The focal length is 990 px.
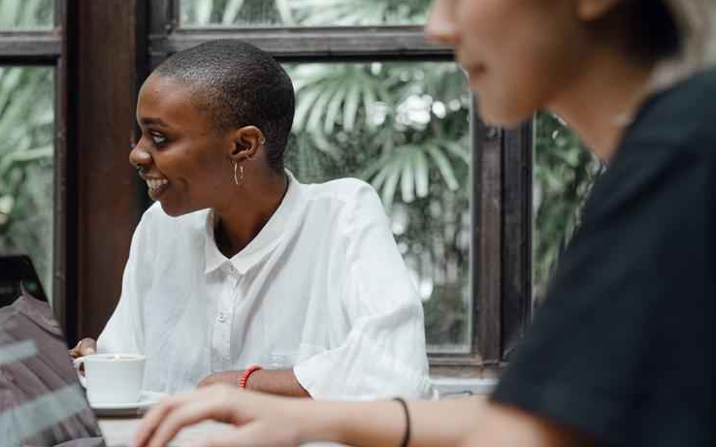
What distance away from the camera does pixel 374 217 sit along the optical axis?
5.38 ft

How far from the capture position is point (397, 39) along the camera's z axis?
7.24 ft

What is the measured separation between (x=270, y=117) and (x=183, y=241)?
0.27m

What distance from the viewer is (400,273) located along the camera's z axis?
1.51m

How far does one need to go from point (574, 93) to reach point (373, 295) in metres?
0.86

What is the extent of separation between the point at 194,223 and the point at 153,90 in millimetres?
261

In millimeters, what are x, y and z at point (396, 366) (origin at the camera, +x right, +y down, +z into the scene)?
(53, 196, 1362)

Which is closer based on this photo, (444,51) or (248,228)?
(248,228)

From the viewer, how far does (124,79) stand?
7.23 ft

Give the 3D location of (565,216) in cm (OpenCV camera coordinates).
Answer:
(46, -2, 220)

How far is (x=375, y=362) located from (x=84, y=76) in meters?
1.19

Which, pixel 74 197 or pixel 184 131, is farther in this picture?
pixel 74 197

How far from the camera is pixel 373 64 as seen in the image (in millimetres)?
2245

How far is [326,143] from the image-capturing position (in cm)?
225

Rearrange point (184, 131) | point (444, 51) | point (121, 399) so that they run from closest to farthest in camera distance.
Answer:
point (121, 399), point (184, 131), point (444, 51)

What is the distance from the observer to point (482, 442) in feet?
1.80

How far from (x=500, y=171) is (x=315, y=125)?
43 cm

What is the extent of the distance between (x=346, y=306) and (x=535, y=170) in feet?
2.66

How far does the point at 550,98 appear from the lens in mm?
648

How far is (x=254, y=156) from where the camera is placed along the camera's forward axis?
1704 millimetres

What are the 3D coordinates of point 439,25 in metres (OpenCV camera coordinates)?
(0.06, -0.14, 0.68)

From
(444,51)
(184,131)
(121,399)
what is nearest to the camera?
(121,399)

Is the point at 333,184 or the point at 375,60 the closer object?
the point at 333,184
